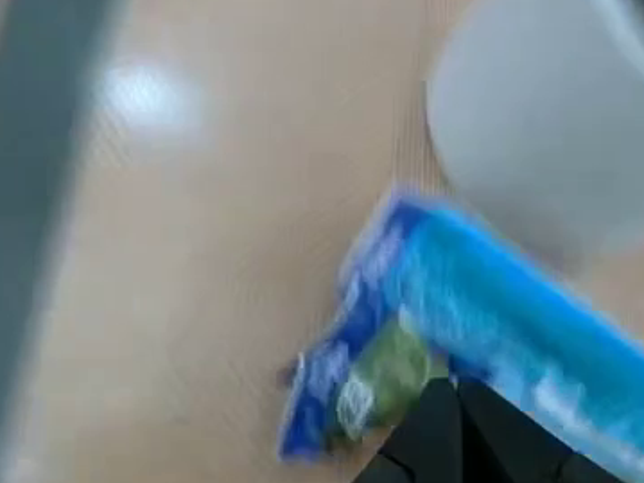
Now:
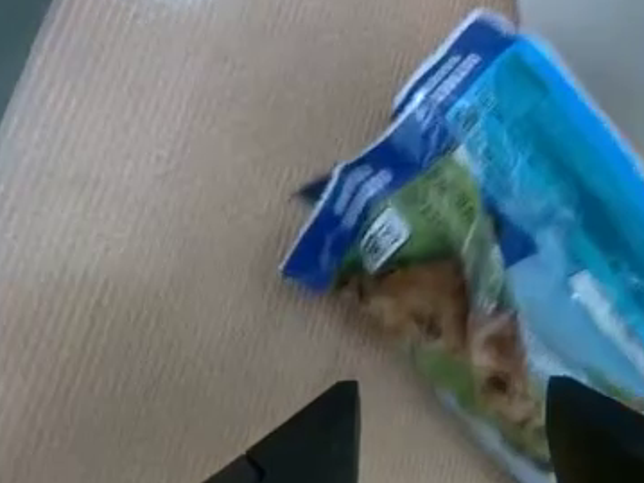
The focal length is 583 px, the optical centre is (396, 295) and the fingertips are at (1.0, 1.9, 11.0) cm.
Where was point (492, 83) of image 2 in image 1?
[417, 251]
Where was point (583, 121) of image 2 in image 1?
[500, 267]
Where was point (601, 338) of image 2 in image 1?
[569, 438]
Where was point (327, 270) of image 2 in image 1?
[316, 440]
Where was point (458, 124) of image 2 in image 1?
[396, 290]
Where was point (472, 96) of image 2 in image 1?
[402, 264]
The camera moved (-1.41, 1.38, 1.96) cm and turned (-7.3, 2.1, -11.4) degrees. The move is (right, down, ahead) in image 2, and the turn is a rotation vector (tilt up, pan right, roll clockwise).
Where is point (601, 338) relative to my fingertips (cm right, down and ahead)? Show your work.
Same point in image 1: (569, 438)
Lens distortion: small
Without the rotation = (569, 438) rotated by (7.3, -2.1, 11.4) degrees = (519, 389)
Shift in x = 519 - 601 = -82 px
Pixels from centre = 519 - 396 = 123 px
Depth = (focal length × move right - pixels from centre × move ahead) / shift = (583 × (-1.41) - 123 × 1.96) / (-82) = (-822.03 - 241.08) / (-82) = -1063.11 / (-82) = 13.0 cm
Right of the camera = (x - centre x) × depth / focal length = (601 - 396) × 13.0 / 583 = 4.6 cm
Down from the camera = (y - centre y) × depth / focal length = (338 - 295) × 13.0 / 583 = 1.0 cm
Offset = (right, down, depth) - fingertips = (4.6, 1.0, 13.0) - (1.0, 1.9, 11.0) = (3.6, -0.9, 2.0) cm
If I closed now, would that point be between the fingertips? no
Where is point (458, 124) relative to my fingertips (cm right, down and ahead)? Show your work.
Same point in image 1: (396, 290)
Lens distortion: small
Without the rotation = (396, 290) rotated by (7.3, -2.1, 11.4) degrees = (383, 214)
Shift in y = 214 - 124 = 90 px
Pixels from centre = 214 - 295 = -81 px
Depth = (focal length × move down - pixels from centre × move ahead) / shift = (583 × 1.38 - (-81) × 1.96) / 90 = (804.54 - (-158.76)) / 90 = 963.3 / 90 = 10.7 cm
Right of the camera = (x - centre x) × depth / focal length = (458 - 396) × 10.7 / 583 = 1.1 cm
Down from the camera = (y - centre y) × depth / focal length = (124 - 295) × 10.7 / 583 = -3.1 cm
Offset = (right, down, depth) - fingertips = (1.1, -3.1, 10.7) - (1.0, 1.9, 11.0) = (0.1, -5.0, -0.3) cm
If I closed now, would that point be between the fingertips? no
